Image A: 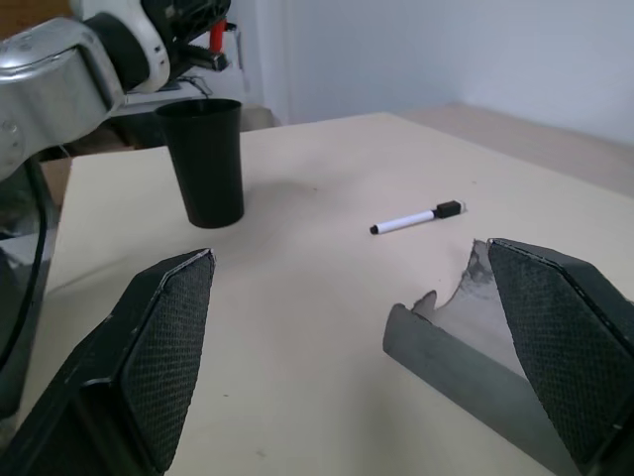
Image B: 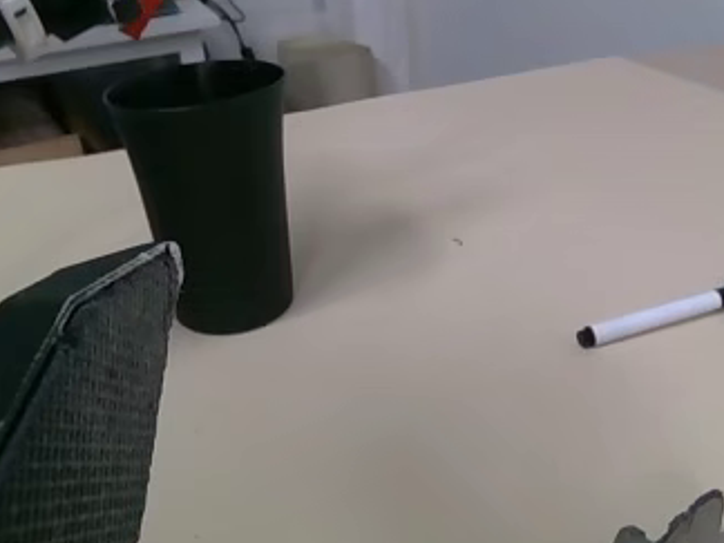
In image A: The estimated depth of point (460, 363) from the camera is 207 mm.
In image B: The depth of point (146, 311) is 92 mm.
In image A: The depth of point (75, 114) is 237 mm.
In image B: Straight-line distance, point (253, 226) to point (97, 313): 307 mm.
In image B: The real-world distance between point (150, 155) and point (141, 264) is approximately 273 mm.
